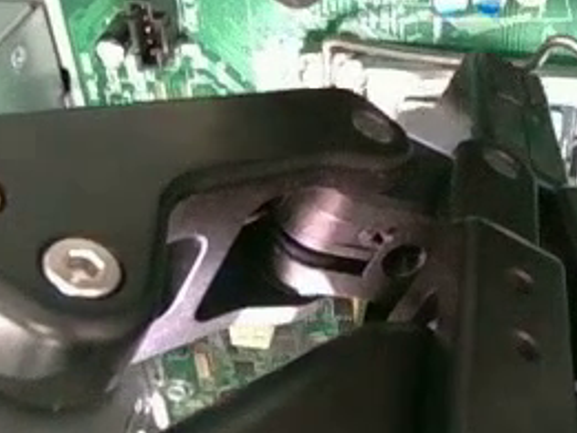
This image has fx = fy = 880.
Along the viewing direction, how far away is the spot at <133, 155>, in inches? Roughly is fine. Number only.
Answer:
4
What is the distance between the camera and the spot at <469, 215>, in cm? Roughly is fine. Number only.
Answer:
10
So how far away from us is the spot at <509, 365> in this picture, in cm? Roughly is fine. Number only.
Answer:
8
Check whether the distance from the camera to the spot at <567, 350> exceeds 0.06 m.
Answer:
Yes.
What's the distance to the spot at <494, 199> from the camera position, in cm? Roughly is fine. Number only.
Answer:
11
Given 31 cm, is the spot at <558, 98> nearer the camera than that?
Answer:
Yes.
